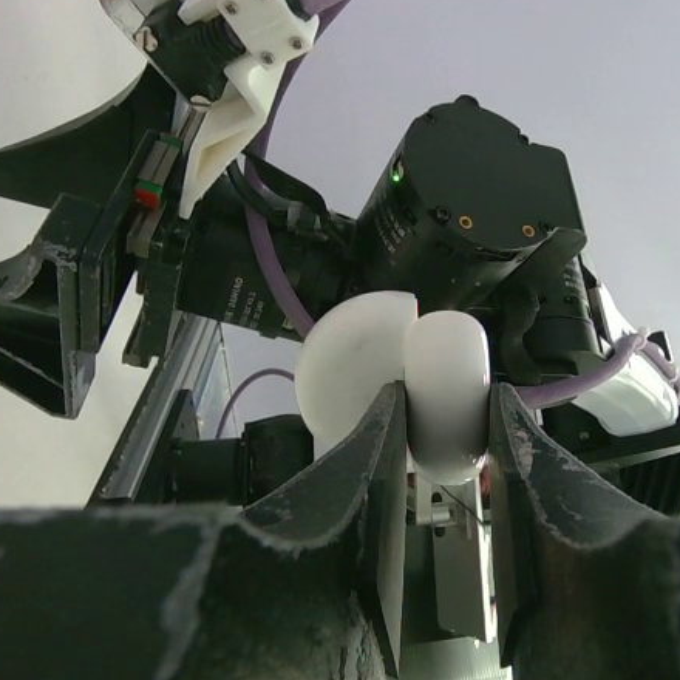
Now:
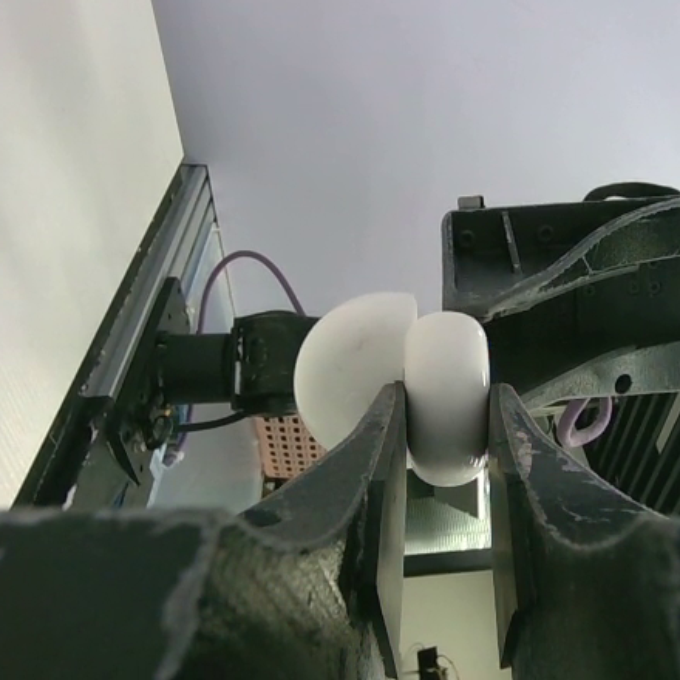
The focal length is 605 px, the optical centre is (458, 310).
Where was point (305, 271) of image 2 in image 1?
hidden
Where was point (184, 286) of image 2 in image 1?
[195, 398]
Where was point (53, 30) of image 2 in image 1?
hidden
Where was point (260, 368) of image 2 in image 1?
[271, 467]
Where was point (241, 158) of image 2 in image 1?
hidden
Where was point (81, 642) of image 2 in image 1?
on the gripper
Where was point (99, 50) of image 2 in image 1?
hidden
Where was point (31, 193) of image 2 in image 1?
hidden
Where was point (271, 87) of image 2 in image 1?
hidden
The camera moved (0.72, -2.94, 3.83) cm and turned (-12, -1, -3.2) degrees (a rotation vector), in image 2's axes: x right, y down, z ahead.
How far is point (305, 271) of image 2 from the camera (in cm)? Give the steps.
Same point in image 1: hidden, so can't triangulate
Depth ≈ 87.0 cm
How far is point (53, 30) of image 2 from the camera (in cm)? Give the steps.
Same point in image 1: hidden, so can't triangulate
Depth ≈ 37.3 cm
